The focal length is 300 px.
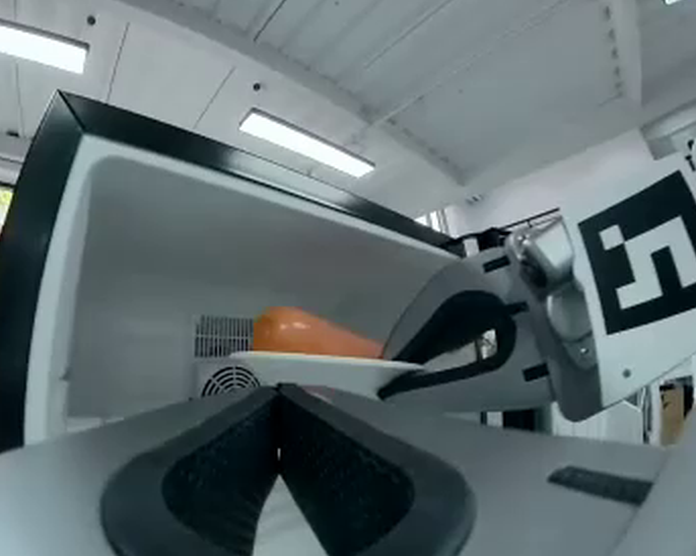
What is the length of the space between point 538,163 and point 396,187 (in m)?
1.604

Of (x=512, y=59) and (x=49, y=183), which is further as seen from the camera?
(x=512, y=59)

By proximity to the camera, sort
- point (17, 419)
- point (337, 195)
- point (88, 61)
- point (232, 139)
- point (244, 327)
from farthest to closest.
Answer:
point (232, 139), point (88, 61), point (244, 327), point (337, 195), point (17, 419)

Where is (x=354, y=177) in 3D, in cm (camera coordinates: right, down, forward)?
(8.9, -107.1, 320.5)

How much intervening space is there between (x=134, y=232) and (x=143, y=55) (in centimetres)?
206.6

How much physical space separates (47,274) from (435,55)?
2.326 m

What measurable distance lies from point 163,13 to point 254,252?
65.62 inches

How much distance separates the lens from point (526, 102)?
2.260 metres

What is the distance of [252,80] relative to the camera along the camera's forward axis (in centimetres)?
172.8

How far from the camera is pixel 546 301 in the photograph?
0.154 m

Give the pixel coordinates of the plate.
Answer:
(301,374)

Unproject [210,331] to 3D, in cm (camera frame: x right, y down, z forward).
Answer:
(-15.2, 6.4, 32.0)

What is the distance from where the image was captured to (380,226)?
0.825ft

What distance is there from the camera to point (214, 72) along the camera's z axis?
158.5 centimetres

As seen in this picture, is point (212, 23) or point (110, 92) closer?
point (212, 23)

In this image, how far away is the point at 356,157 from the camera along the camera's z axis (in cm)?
225.4

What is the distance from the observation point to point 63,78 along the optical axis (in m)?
1.212

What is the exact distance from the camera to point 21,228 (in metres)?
0.073
